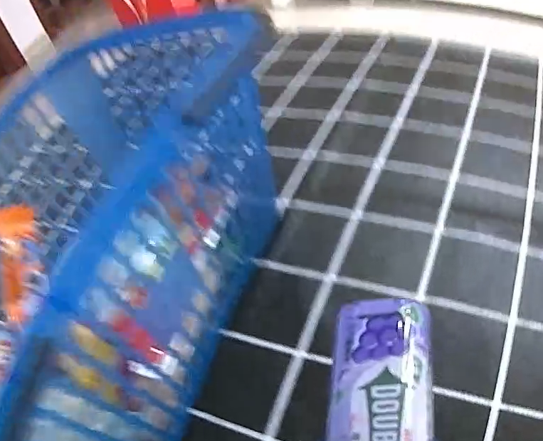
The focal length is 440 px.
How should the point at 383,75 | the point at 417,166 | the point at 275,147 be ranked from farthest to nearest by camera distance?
the point at 383,75
the point at 275,147
the point at 417,166

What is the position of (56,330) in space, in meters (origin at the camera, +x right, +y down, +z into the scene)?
(-0.077, 0.032, 0.138)

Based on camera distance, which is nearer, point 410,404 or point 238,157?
point 410,404

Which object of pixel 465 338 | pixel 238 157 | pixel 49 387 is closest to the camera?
pixel 49 387

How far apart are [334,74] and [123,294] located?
0.292m

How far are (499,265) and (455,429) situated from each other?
9.8 centimetres

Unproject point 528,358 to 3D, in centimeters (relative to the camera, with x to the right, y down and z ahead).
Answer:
(12.7, 6.5, 18.1)

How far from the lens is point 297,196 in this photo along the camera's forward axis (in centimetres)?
29.3

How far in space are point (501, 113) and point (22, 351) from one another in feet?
1.108

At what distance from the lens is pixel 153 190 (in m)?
0.178

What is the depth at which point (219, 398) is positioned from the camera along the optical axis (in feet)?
0.712

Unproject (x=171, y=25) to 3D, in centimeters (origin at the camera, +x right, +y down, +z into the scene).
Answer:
(-6.8, -12.5, 25.4)

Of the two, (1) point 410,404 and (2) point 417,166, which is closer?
(1) point 410,404

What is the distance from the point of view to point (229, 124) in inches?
8.81

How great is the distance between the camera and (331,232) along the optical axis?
0.266 meters

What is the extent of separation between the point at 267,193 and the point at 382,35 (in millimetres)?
258

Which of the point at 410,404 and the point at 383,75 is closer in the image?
the point at 410,404

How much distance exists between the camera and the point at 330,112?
1.134ft

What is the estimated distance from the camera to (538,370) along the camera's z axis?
0.176 meters

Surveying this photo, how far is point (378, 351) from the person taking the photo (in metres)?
0.112

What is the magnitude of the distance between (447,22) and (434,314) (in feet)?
4.492

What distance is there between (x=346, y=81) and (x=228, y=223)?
8.00 inches

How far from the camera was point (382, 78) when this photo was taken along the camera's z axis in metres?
0.364
